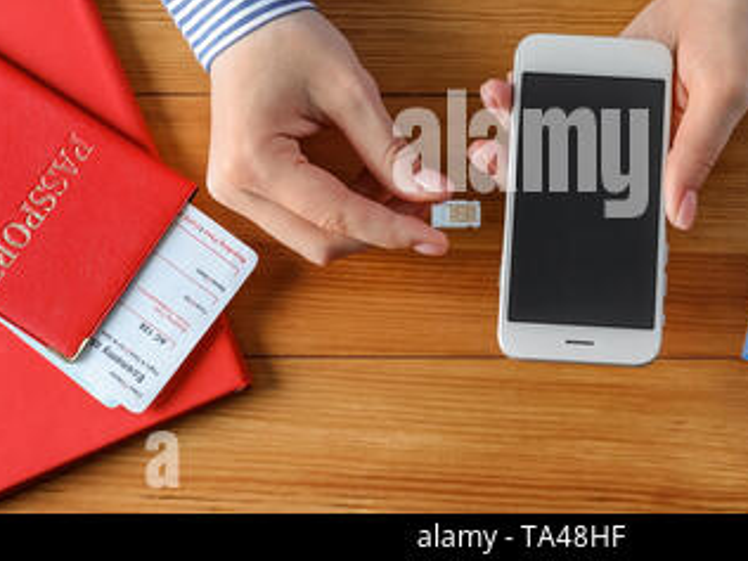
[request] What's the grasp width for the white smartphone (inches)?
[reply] About 2.6 in
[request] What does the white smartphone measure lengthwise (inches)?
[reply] About 5.4 in
